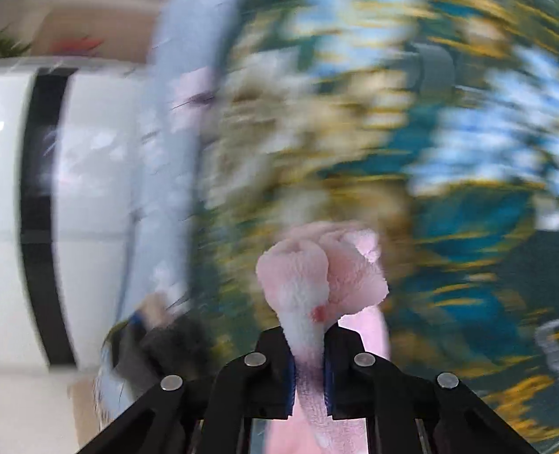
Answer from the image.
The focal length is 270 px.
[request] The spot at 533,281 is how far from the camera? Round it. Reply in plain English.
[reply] From where the picture was taken, the spot at 533,281 is about 10cm away.
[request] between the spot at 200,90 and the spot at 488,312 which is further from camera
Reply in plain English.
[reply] Given the spot at 200,90 and the spot at 488,312, the farther one from the lens is the spot at 200,90.
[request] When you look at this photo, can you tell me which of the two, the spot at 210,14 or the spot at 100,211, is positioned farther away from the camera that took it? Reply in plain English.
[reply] For the spot at 210,14 versus the spot at 100,211, the deeper object is the spot at 100,211.
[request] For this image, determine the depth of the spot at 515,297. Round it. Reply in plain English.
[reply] The spot at 515,297 lies at roughly 11cm from the camera.
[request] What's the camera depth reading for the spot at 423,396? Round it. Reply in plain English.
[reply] Along the camera's viewing axis, the spot at 423,396 is 6cm out.
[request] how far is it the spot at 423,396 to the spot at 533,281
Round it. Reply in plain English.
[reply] A straight line from the spot at 423,396 to the spot at 533,281 would be 12cm long.
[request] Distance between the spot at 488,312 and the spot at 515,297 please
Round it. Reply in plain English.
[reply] A straight line from the spot at 488,312 to the spot at 515,297 would be 2cm long.
